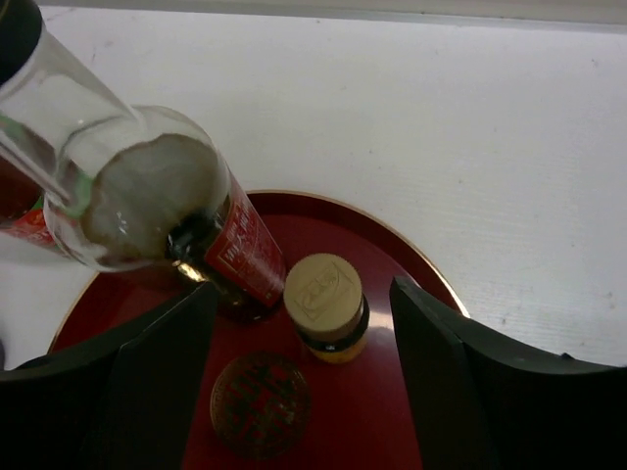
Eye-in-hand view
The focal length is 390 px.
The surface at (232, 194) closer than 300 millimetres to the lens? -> yes
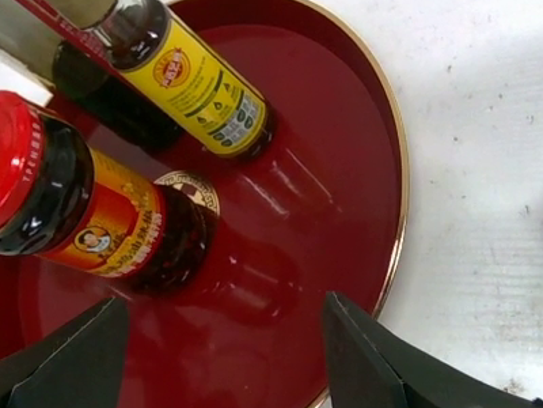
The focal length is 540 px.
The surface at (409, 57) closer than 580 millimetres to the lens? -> yes
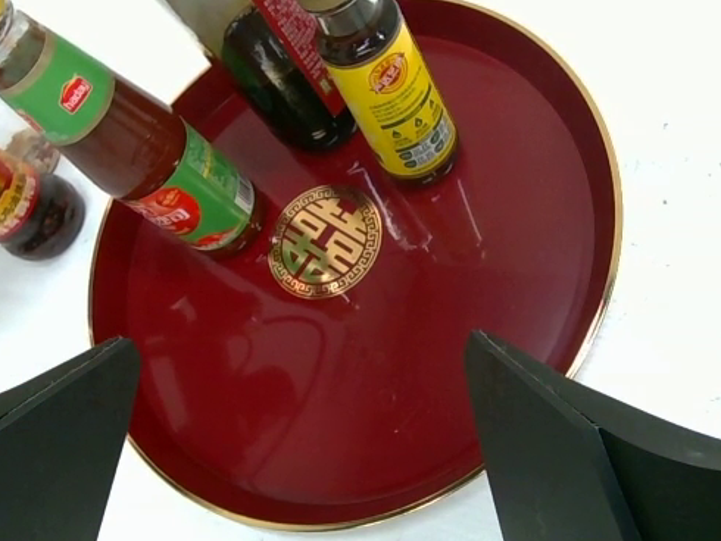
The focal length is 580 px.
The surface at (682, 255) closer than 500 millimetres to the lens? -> yes
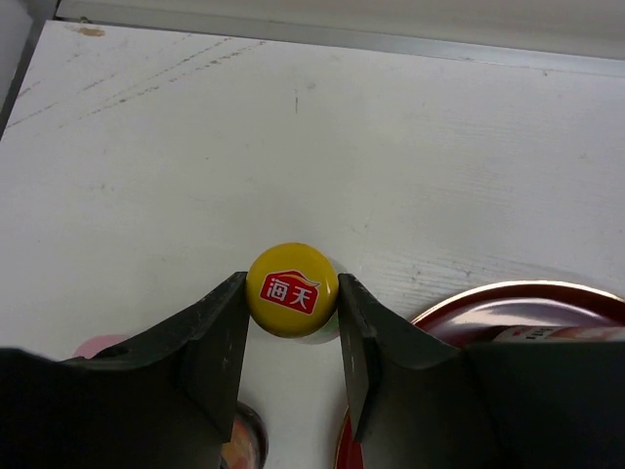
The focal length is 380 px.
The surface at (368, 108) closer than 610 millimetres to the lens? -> yes
